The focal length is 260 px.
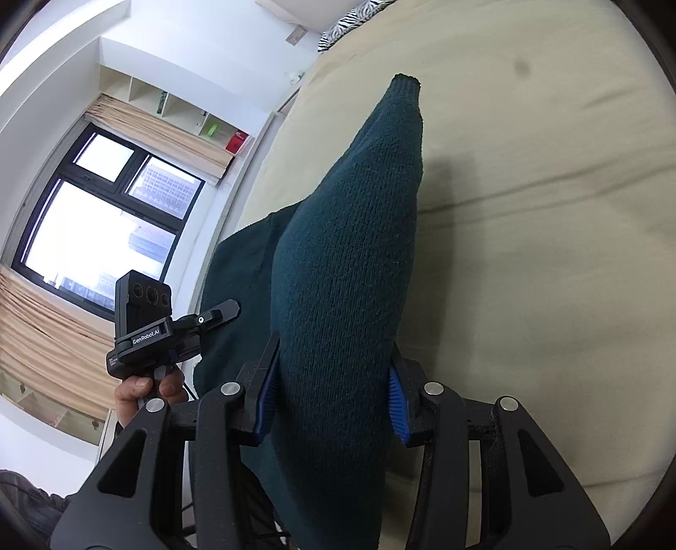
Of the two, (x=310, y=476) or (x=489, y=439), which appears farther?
(x=310, y=476)

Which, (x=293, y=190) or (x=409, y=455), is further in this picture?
(x=293, y=190)

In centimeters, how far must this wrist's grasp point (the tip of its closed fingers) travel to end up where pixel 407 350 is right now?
7.8

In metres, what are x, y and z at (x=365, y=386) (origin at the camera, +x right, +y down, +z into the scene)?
(0.014, 0.044, 0.106)

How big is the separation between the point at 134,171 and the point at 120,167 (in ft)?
0.708

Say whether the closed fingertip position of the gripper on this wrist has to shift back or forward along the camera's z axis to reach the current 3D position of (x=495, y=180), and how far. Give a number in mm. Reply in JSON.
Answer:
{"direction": "forward", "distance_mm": 47}

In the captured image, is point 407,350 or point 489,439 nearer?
point 489,439

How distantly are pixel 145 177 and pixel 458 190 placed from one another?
137.85 inches

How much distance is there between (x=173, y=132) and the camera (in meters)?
2.350

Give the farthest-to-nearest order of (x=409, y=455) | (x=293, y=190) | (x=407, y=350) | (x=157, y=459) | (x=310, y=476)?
1. (x=293, y=190)
2. (x=407, y=350)
3. (x=409, y=455)
4. (x=310, y=476)
5. (x=157, y=459)

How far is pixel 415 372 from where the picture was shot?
0.335 feet

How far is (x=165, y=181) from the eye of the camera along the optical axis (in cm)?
263.5

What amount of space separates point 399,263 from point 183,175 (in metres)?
3.531

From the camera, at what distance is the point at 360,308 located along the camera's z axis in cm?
10.7

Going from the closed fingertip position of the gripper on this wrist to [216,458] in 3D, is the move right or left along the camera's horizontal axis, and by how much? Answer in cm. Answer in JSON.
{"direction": "left", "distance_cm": 3.0}

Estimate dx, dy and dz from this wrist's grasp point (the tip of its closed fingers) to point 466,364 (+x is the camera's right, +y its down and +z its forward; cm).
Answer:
(8.5, 1.6, 2.1)

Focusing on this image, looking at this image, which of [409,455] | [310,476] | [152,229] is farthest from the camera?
[152,229]

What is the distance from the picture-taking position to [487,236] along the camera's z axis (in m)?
0.170

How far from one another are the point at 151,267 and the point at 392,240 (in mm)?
3260

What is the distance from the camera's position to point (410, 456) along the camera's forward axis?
14.2cm

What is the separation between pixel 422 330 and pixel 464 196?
0.116 m

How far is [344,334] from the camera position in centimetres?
10.8

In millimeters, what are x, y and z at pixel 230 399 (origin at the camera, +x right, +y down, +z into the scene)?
(-35, 39, 78)

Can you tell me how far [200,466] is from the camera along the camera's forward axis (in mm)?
47

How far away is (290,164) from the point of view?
56.7 cm

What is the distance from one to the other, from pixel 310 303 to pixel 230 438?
0.063m

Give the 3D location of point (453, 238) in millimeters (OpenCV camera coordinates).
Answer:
(94, -33, 191)
